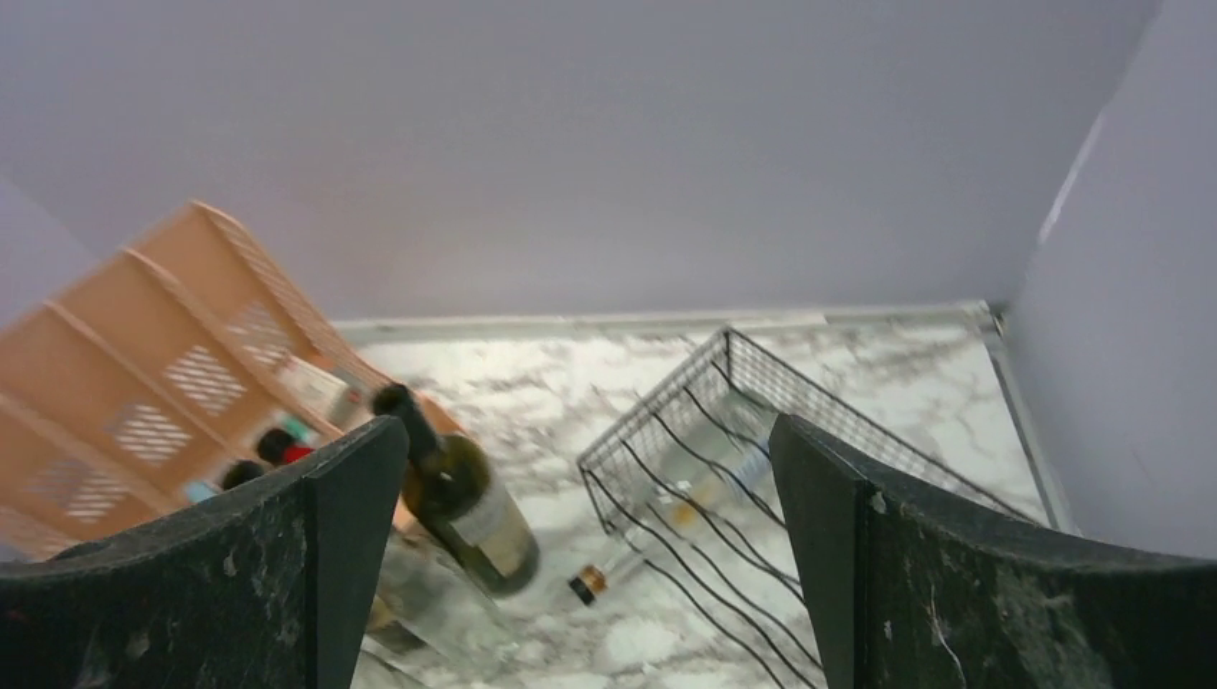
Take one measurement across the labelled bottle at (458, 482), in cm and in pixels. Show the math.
True size ~ 6.9 cm
Edge pixels: (417, 517), (488, 459)
Size in pixels = sqrt((488 - 417)**2 + (517 - 459)**2) = 92 px
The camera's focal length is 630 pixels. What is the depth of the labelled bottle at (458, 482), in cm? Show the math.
Depth = focal length * true size / size in pixels = 630 * 6.9 / 92 = 47.2 cm
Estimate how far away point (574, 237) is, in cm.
73.9
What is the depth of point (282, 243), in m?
0.79
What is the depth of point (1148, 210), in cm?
51.5
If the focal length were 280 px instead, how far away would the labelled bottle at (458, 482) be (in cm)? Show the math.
Depth = focal length * true size / size in pixels = 280 * 6.9 / 92 = 21.0 cm
